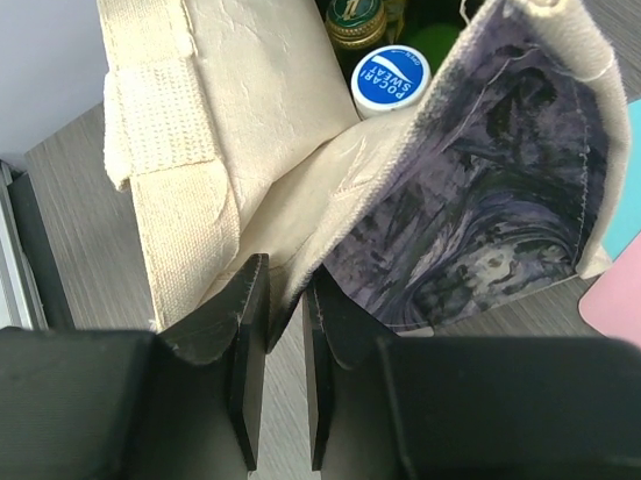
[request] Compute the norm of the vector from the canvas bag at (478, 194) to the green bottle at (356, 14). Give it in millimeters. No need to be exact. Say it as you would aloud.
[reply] One hundred two millimetres
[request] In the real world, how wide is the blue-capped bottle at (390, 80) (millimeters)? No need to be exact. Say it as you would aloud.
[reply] Twenty-nine millimetres
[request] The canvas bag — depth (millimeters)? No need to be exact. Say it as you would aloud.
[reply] Two hundred eighteen millimetres
